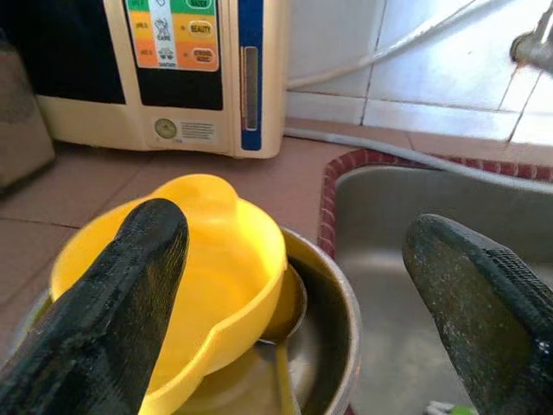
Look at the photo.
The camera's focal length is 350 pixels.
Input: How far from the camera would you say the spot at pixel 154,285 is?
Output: Roughly 7.4 cm.
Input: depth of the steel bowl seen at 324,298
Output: Roughly 19.6 cm.
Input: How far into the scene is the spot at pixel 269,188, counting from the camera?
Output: Roughly 32.5 cm.
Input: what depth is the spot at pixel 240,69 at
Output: Roughly 28.0 cm.
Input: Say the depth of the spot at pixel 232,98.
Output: Roughly 29.4 cm.
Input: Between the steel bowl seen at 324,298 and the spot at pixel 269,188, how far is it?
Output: Roughly 15.0 cm.
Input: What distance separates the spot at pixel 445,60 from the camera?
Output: Roughly 41.1 cm.
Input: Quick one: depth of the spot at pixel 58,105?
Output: Roughly 30.9 cm.
